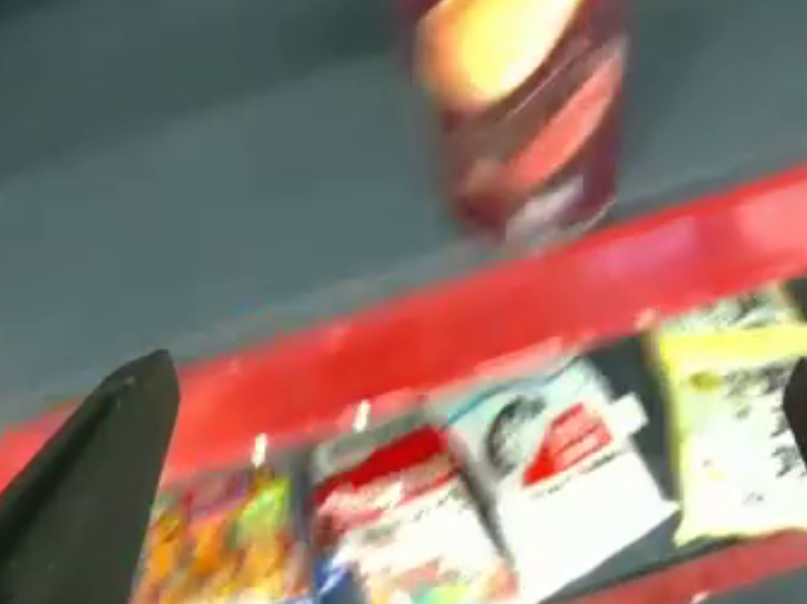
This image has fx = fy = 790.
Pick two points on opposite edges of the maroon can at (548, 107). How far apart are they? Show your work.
True size ≈ 5.4 cm
Opposite edges: (437, 107), (617, 107)
Size in pixels = 617 - 437 = 180 px
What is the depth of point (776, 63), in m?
0.298
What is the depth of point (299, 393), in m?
0.288
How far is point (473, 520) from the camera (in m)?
0.645
